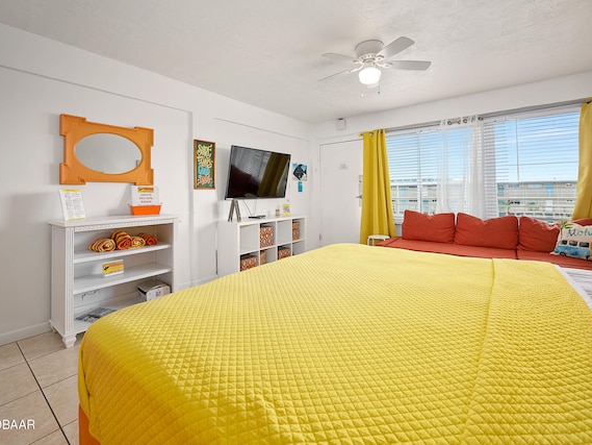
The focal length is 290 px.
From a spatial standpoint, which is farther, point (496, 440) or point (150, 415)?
point (150, 415)

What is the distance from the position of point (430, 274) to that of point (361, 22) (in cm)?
189

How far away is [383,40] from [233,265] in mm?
2745

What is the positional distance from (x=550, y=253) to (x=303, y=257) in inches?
106

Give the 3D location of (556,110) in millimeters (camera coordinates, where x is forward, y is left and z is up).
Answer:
(3427, -2967, 1273)

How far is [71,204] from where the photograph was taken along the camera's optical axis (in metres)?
2.27

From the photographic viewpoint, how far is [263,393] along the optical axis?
0.64 m

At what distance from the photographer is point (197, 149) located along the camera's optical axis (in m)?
3.38

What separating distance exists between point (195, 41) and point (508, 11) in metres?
2.38

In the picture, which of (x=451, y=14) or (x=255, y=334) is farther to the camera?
(x=451, y=14)

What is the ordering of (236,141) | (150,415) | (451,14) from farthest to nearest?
(236,141) > (451,14) > (150,415)

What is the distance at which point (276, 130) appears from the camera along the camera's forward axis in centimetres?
448

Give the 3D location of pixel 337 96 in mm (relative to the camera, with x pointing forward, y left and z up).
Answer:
(3765, -533, 1634)

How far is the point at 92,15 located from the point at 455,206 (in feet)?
14.2

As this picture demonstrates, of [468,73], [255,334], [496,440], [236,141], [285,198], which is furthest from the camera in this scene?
[285,198]

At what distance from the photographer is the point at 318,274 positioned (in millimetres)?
1607

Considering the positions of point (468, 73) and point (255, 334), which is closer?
point (255, 334)

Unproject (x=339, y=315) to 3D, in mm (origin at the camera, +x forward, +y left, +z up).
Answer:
(1065, -158, -340)

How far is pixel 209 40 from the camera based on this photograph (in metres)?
2.38

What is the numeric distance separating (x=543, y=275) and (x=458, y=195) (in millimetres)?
2658

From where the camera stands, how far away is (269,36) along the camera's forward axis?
92.8 inches

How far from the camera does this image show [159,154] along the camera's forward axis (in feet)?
10.0

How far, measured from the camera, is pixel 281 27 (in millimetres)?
2233
